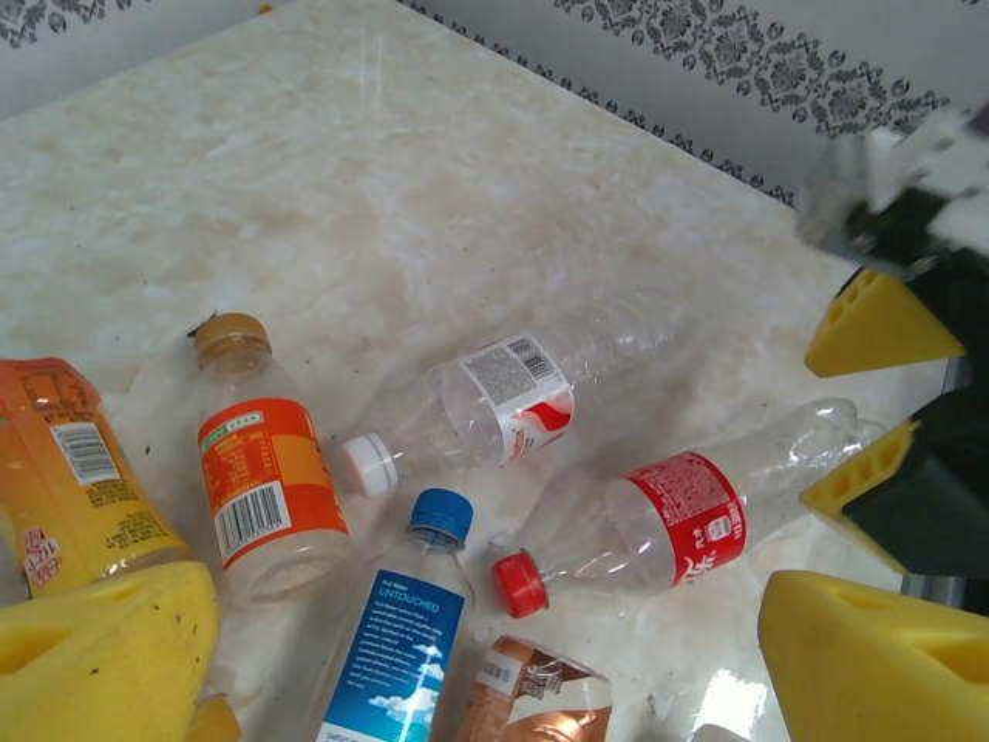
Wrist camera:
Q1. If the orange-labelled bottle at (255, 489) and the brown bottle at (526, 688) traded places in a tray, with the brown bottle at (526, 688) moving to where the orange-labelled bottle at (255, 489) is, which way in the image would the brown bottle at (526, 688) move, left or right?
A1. left

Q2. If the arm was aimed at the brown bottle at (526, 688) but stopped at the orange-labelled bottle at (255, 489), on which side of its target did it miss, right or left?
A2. left

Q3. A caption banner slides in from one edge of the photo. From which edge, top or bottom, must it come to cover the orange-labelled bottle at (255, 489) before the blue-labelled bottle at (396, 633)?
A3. top

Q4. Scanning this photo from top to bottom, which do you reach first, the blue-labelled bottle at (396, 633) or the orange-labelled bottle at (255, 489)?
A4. the orange-labelled bottle

